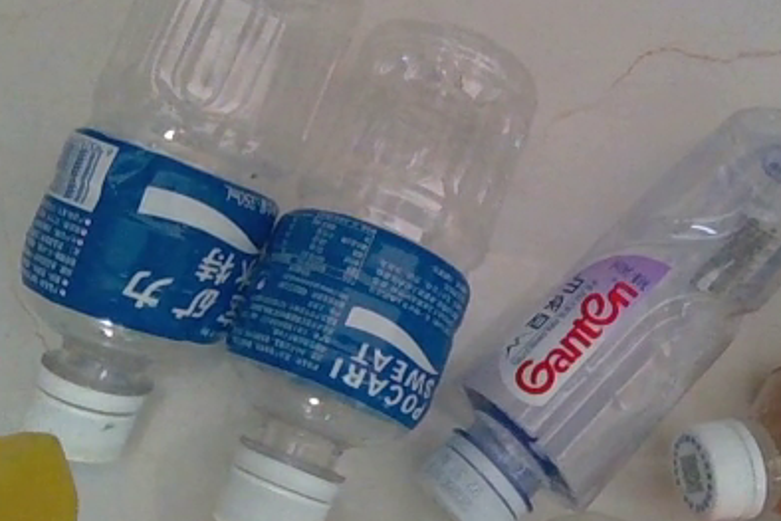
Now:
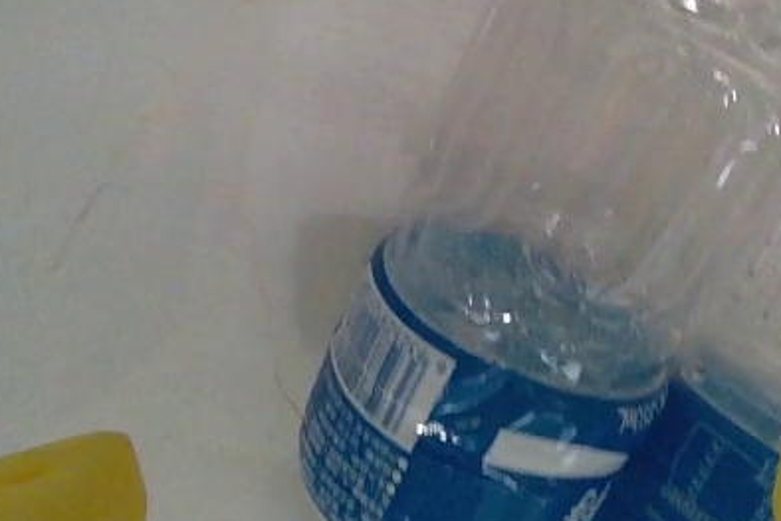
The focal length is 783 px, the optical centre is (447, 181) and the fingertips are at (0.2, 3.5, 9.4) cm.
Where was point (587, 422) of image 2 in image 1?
[205, 189]
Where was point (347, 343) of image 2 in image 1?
[55, 173]
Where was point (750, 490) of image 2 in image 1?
[310, 229]
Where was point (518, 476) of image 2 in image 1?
[161, 220]
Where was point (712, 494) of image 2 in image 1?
[291, 242]
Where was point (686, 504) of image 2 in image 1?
[280, 255]
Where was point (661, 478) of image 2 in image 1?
[270, 253]
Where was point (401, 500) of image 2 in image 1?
[87, 247]
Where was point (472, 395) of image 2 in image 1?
[130, 165]
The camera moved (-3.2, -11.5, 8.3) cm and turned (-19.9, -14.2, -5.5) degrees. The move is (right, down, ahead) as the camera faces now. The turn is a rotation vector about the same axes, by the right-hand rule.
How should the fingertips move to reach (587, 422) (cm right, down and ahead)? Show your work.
Same point in image 1: (205, 189)
Lens distortion: small
With the camera's turn undone = (205, 189) rotated by (19.9, 14.2, 5.5) degrees = (413, -103)
Parallax in y = -103 - 422 = -525 px
Pixels from centre = -103 - 181 = -284 px
Depth = (focal length * move down - pixels from centre * move ahead) / parallax = (783 * (-11.5) - (-284) * 8.3) / (-525) = (-9004.5 - (-2357.2)) / (-525) = -6647.3 / (-525) = 12.7 cm
Right of the camera = (x - centre x) * depth / focal length = (587 - 447) * 12.7 / 783 = 2.3 cm
Down from the camera = (y - centre y) * depth / focal length = (422 - 181) * 12.7 / 783 = 3.9 cm
From the fingertips = (right, down, depth) - fingertips = (2.3, 3.9, 12.7) - (0.2, 3.5, 9.4) = (2.1, 0.4, 3.3) cm
Between the fingers? no
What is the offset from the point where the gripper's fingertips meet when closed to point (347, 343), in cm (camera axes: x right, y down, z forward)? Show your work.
Same point in image 1: (55, 173)
Lens distortion: small
With the camera's turn undone = (55, 173) rotated by (19.9, 14.2, 5.5) degrees = (273, -128)
Parallax in y = -128 - 343 = -471 px
Pixels from centre = -128 - 181 = -309 px
Depth = (focal length * move down - pixels from centre * move ahead) / parallax = (783 * (-11.5) - (-309) * 8.3) / (-471) = (-9004.5 - (-2564.7)) / (-471) = -6439.8 / (-471) = 13.7 cm
Right of the camera = (x - centre x) * depth / focal length = (347 - 447) * 13.7 / 783 = -1.7 cm
Down from the camera = (y - centre y) * depth / focal length = (343 - 181) * 13.7 / 783 = 2.8 cm
From the fingertips = (right, down, depth) - fingertips = (-1.7, 2.8, 13.7) - (0.2, 3.5, 9.4) = (-1.9, -0.7, 4.3) cm
Between the fingers? no
